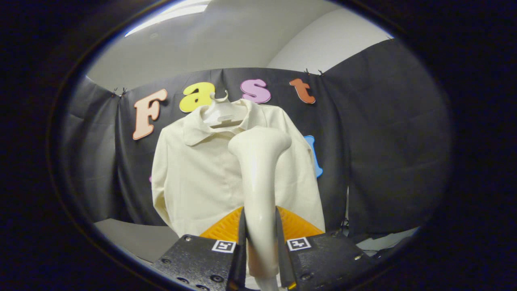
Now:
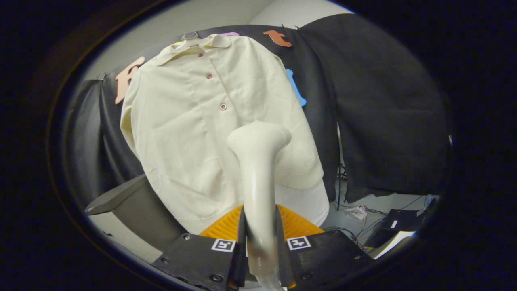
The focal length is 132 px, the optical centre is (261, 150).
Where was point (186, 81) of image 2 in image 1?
[222, 175]
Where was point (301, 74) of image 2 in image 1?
[321, 138]
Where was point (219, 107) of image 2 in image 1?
hidden
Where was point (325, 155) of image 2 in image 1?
[333, 216]
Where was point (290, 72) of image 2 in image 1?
[311, 139]
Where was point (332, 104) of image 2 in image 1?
[346, 167]
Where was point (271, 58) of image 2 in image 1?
[305, 150]
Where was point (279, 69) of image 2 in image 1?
[311, 166]
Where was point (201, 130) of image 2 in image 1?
hidden
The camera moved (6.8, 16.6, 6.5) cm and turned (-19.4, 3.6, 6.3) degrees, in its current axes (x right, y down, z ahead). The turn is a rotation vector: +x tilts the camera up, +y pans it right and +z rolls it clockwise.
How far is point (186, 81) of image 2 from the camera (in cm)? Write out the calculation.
Match in image 1: (222, 175)
Lens distortion: too large to triangulate
Depth by eye ≈ 23.4 cm
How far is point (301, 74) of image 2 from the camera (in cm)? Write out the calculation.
Match in image 1: (321, 138)
Lens distortion: too large to triangulate
Depth by eye ≈ 71.6 cm
